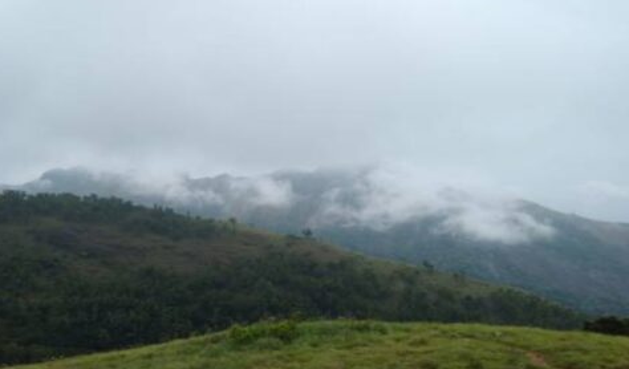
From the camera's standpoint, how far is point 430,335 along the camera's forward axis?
2124cm

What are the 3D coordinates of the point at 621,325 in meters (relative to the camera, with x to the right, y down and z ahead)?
(14.36, 6.67, 30.78)

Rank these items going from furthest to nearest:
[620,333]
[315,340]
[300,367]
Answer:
[620,333], [315,340], [300,367]

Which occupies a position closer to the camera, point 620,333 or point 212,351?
point 212,351

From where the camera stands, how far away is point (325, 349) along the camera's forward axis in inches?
767

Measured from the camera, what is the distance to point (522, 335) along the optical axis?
818 inches

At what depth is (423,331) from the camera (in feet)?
72.2

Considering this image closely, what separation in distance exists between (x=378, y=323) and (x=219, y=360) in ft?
22.0

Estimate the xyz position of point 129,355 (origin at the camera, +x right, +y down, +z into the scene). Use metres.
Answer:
(-6.32, 5.85, 21.63)

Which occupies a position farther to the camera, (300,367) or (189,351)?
(189,351)

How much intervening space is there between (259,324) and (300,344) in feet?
8.87

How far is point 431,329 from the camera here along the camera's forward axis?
22216mm

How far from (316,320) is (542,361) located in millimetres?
9469

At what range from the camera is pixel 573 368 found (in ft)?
54.6

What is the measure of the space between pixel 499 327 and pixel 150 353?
39.9 feet

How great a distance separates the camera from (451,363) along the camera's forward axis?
16992 millimetres

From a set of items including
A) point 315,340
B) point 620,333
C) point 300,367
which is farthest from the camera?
point 620,333

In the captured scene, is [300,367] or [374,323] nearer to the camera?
[300,367]

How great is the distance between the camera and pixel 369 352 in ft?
61.6

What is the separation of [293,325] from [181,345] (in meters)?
3.92

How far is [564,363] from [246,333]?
9.80 metres

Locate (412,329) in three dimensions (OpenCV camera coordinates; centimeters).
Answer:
(336, 506, 2240)

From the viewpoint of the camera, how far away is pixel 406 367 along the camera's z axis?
16.9 meters
